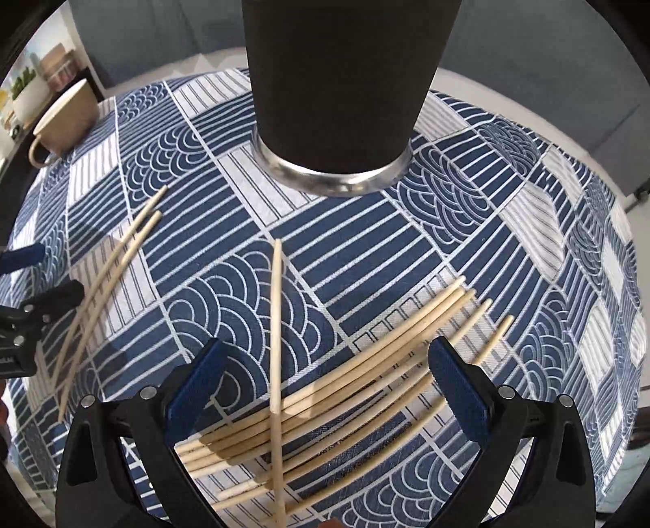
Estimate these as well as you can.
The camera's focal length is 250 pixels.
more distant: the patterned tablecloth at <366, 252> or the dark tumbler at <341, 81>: the patterned tablecloth
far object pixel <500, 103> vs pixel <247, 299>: pixel <500, 103>
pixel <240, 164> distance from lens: 15.2 centimetres
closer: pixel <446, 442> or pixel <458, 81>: pixel <446, 442>
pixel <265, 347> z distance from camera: 11.6 centimetres
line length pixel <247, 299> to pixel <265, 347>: 2.6 centimetres
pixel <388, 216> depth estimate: 14.4 centimetres
